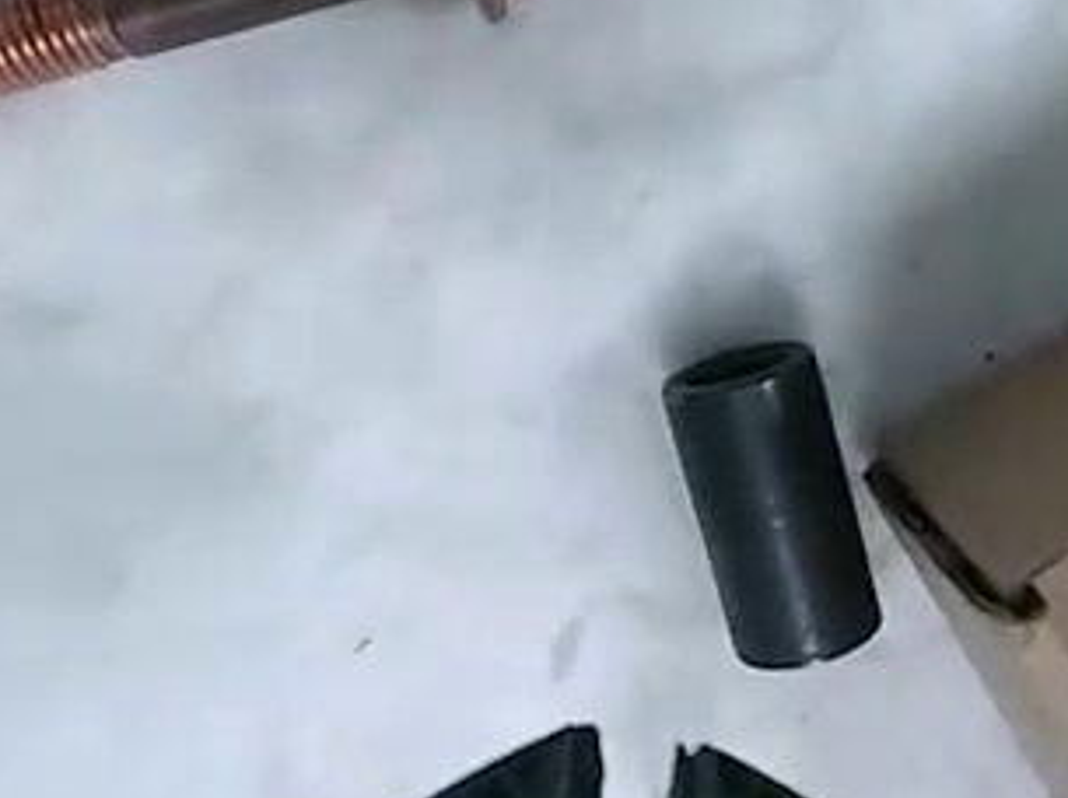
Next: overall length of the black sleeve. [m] 0.036
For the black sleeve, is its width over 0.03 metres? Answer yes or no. no
